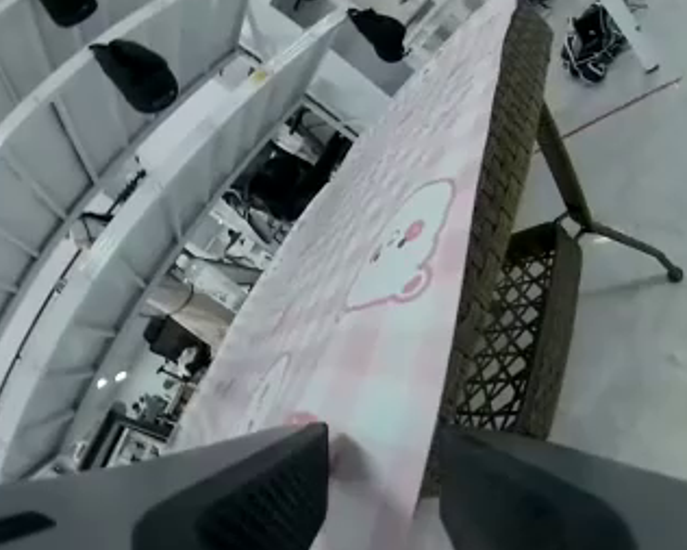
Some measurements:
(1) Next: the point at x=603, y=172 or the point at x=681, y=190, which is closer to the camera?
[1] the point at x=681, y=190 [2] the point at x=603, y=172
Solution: [1]
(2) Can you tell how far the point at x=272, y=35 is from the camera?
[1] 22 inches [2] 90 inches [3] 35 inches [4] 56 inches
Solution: [4]
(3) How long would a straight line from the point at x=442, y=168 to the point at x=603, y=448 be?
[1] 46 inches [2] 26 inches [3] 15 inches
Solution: [2]
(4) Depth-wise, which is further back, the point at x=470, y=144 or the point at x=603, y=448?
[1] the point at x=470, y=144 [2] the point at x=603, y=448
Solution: [2]
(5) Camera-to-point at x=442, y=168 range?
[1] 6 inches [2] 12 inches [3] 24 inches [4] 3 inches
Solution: [1]
